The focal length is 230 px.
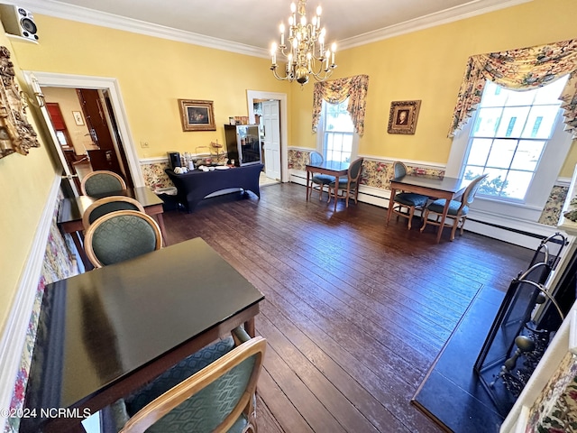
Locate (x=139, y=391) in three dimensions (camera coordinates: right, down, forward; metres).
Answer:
(-0.61, 0.72, 0.96)

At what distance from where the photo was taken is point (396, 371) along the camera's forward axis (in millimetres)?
1535

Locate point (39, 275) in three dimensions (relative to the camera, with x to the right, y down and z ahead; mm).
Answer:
(-1196, 283, 1120)

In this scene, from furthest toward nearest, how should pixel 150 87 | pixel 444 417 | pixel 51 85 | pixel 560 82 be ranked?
1. pixel 150 87
2. pixel 51 85
3. pixel 560 82
4. pixel 444 417

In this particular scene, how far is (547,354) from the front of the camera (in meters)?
0.87

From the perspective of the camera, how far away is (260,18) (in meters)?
3.19

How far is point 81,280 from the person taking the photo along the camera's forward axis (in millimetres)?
1195

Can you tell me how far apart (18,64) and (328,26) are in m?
4.00

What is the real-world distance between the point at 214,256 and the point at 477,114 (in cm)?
374

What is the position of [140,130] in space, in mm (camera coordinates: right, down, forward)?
(-2373, -1378, 3734)

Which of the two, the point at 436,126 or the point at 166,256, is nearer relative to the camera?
the point at 166,256

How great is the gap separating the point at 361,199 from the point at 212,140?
3.16m

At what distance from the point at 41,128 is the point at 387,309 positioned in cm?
448

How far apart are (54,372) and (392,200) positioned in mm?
3661

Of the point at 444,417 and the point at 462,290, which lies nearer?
the point at 444,417

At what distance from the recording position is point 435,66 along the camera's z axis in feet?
10.7

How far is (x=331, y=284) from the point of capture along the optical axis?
2332 millimetres

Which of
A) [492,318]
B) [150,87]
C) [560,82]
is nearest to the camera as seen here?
[492,318]

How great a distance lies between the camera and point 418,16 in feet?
10.3

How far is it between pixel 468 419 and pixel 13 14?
4.73 metres

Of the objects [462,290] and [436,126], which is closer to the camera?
[462,290]

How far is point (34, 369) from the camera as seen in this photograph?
783mm

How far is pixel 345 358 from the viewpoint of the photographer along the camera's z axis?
162 centimetres
